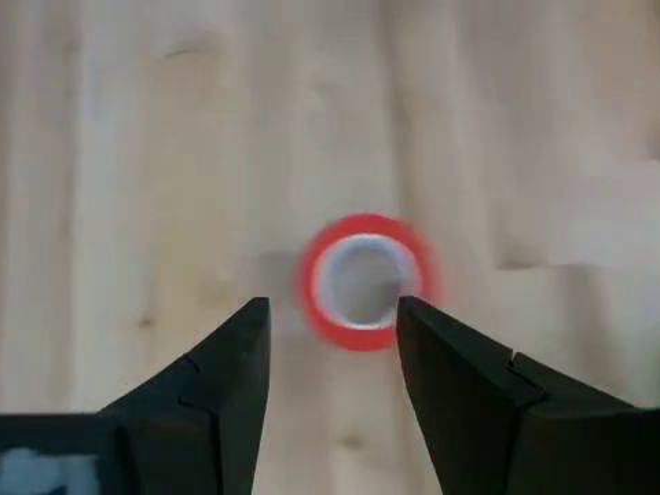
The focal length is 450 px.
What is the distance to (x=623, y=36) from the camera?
232 mm

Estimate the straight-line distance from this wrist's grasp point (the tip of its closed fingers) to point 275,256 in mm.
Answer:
125

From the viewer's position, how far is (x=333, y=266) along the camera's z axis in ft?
0.702

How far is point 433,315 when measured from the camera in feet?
0.329

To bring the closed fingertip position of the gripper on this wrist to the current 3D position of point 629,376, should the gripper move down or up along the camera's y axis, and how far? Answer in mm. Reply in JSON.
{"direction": "down", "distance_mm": 39}

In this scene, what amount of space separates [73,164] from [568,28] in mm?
278

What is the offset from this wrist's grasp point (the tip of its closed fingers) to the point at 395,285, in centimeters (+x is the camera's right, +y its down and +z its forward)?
(2.8, 0.0, 11.2)

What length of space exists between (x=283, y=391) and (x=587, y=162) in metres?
0.184

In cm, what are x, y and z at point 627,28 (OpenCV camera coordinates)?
(14.9, -11.0, 23.3)

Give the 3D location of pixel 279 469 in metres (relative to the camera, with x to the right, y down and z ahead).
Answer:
(-0.024, 0.106, 0.212)

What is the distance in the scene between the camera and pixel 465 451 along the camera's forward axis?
81 millimetres

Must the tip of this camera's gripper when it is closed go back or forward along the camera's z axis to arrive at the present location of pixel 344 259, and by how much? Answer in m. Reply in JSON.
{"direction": "forward", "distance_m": 0.112}

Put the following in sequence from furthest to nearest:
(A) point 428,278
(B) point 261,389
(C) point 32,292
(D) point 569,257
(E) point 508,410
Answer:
(C) point 32,292, (D) point 569,257, (A) point 428,278, (B) point 261,389, (E) point 508,410

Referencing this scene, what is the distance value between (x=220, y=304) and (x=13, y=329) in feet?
0.395

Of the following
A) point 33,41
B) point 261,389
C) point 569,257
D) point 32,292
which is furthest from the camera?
point 33,41

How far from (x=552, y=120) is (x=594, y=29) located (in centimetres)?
5.4

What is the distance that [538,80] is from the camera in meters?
0.233

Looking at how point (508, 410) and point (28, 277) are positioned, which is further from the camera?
point (28, 277)

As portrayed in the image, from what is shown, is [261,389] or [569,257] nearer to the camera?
[261,389]

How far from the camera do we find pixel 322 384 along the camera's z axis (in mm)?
217

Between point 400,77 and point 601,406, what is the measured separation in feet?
0.685

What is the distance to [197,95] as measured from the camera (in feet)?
0.817

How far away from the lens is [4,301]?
9.40 inches

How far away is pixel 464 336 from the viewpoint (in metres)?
0.088

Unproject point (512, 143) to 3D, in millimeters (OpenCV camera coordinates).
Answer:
(90, -52, 228)

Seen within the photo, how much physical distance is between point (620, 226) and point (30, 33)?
1.149ft

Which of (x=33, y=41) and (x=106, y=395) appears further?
(x=33, y=41)
